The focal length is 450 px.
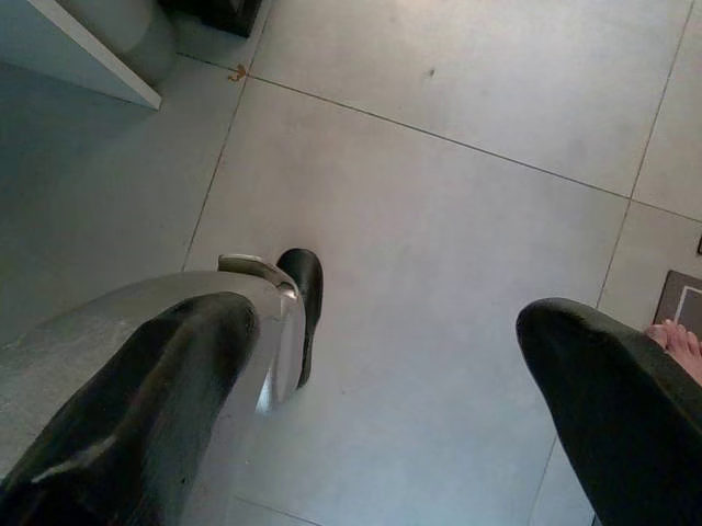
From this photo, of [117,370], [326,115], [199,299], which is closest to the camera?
[117,370]

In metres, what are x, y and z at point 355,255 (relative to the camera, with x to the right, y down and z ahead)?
(0.005, -0.003, 0.642)

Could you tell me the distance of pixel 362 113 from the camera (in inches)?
25.00

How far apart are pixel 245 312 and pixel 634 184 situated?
28.12 inches

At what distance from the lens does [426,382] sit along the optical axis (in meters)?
0.654

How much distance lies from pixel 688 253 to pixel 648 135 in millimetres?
186

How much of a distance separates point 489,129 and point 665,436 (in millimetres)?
635

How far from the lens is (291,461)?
2.164 feet

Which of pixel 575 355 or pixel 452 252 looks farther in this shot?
pixel 452 252

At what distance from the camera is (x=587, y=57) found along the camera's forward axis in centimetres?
64.1

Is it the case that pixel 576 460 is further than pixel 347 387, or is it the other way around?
pixel 347 387

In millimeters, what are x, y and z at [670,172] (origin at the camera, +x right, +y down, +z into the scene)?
(472, -126, 652)

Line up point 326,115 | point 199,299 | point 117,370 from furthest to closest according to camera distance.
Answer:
1. point 326,115
2. point 199,299
3. point 117,370

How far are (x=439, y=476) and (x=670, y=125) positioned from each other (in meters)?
0.625

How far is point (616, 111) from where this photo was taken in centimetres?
64.5

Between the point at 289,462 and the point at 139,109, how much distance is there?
1.841 feet

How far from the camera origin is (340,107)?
63.5 cm

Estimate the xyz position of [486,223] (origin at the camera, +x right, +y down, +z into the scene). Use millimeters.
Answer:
(195, -51, 644)

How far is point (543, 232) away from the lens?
0.647 metres

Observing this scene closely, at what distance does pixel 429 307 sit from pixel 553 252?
199mm

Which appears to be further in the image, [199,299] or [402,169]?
[402,169]

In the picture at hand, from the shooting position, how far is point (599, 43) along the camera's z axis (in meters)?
0.642

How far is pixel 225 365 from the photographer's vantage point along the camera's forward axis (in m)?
0.092
